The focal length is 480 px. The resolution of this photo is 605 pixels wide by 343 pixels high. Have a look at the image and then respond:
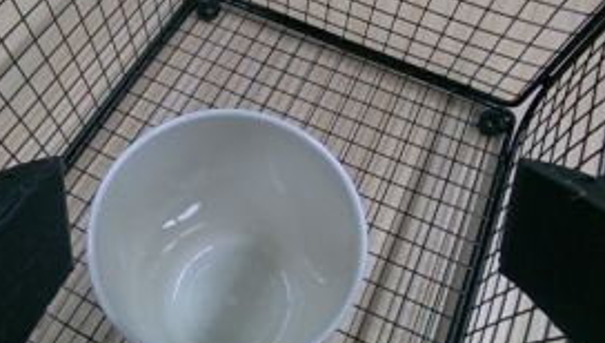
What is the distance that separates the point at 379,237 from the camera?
0.246 m

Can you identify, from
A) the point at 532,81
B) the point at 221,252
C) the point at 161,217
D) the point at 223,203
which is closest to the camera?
the point at 161,217

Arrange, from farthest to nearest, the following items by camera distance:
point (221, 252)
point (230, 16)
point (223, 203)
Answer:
point (230, 16) > point (221, 252) > point (223, 203)

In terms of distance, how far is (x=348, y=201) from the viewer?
135 millimetres

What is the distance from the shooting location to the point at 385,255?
24.3 centimetres

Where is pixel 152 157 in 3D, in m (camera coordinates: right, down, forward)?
(-0.045, -0.004, 0.141)

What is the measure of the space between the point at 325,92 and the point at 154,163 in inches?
6.08

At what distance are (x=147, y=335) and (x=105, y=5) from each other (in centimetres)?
23.6

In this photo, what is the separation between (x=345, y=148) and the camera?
0.266 meters

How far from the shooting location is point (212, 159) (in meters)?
0.162

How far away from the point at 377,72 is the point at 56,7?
0.206 m

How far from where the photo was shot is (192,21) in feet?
0.963

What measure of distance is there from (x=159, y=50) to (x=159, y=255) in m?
0.141

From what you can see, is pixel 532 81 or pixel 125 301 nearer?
pixel 125 301

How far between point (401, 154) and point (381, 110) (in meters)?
0.029

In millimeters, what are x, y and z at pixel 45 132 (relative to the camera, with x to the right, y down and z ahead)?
(-141, -21, 249)

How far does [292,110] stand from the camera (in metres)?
0.273

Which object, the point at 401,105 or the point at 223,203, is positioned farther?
the point at 401,105

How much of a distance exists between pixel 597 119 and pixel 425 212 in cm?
12.4

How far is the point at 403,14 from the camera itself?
1.034 feet

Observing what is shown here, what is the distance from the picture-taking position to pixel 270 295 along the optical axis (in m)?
0.225

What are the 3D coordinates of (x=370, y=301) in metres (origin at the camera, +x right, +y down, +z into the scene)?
(0.030, 0.060, 0.232)

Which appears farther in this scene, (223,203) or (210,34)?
(210,34)
